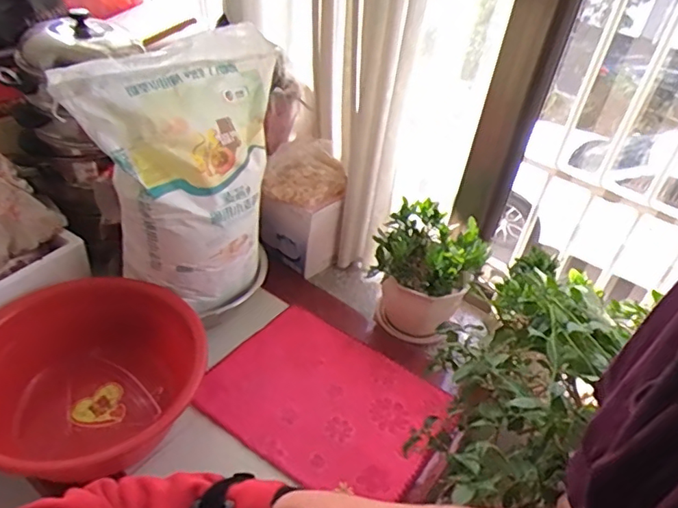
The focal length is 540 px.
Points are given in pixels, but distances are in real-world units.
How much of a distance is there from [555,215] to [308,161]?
648 millimetres

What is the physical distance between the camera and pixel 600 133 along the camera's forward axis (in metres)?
1.230

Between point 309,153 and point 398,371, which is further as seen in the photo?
point 309,153

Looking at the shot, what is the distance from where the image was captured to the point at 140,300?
112.3 cm

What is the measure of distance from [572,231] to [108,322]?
1.123 meters

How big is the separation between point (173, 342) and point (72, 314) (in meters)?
0.214

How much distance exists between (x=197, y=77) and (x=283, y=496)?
867mm

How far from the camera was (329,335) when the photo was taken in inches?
50.02

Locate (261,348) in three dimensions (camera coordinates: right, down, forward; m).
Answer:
(-0.176, 0.213, 1.220)

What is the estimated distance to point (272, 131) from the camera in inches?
53.05

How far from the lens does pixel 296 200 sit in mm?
1313

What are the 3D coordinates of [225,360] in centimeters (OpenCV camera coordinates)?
(-24.8, 23.3, 118.0)

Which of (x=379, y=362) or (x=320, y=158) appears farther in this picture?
(x=320, y=158)

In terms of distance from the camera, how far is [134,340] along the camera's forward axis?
44.41 inches

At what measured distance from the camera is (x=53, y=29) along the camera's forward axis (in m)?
1.167

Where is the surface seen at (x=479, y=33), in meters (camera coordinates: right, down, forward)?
(0.309, -0.487, 1.189)

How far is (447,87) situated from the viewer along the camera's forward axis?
4.484ft

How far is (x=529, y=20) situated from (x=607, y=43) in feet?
0.673

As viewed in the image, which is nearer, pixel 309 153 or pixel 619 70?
pixel 619 70

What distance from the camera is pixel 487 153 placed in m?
1.237

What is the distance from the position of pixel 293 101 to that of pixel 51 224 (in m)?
0.627
